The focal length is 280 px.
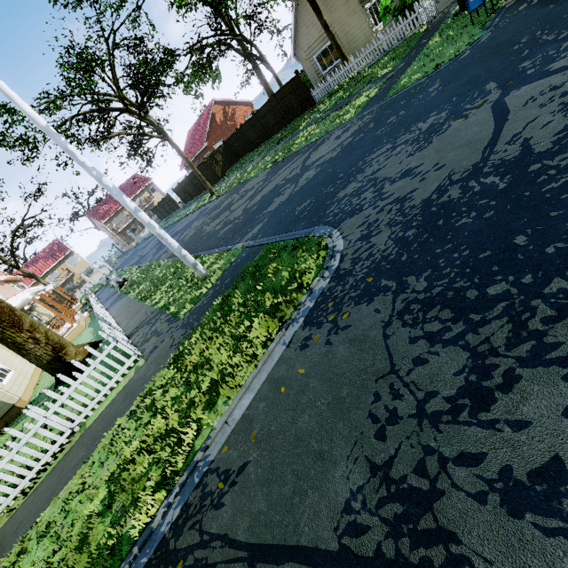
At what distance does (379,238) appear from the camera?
430 centimetres

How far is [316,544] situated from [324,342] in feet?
6.16

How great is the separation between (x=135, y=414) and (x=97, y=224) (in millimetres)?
66223

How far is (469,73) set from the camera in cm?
665

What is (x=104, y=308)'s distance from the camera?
55.2 ft

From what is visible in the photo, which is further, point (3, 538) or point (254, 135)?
point (254, 135)

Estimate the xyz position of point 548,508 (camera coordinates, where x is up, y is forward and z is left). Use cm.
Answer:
(-121, 153, -143)

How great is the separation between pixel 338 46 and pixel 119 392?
22025 mm

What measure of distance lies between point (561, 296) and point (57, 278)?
201 feet

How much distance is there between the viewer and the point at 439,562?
5.41 ft

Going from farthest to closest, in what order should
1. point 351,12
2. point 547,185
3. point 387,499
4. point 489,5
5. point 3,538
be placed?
point 351,12, point 489,5, point 3,538, point 547,185, point 387,499

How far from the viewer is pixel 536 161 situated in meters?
3.35

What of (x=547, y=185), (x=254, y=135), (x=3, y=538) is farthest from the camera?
(x=254, y=135)

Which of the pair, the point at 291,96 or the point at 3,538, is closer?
the point at 3,538

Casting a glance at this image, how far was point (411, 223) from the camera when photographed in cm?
406

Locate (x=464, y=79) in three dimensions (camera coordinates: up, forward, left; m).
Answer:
(4.73, 6.56, -4.17)

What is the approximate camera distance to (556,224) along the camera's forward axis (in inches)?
104

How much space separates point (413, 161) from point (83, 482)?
26.3 ft

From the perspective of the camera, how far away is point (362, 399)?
266 centimetres

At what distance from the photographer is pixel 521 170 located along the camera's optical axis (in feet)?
11.2

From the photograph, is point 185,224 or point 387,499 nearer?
point 387,499

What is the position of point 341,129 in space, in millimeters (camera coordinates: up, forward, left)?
(6101, 11188, -2255)

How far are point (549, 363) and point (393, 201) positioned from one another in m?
3.42
